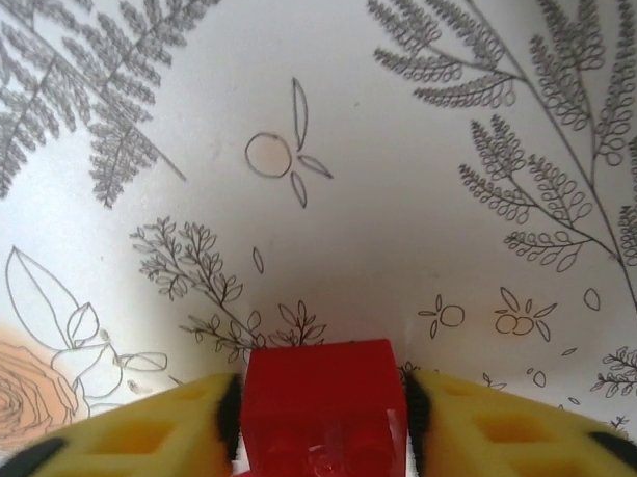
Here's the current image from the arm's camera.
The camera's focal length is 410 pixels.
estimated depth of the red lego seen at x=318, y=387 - 79mm.
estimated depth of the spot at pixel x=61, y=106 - 68mm.
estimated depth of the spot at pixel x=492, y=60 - 67mm.
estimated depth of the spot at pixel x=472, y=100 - 69mm.
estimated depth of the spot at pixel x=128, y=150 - 72mm.
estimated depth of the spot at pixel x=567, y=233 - 80mm.
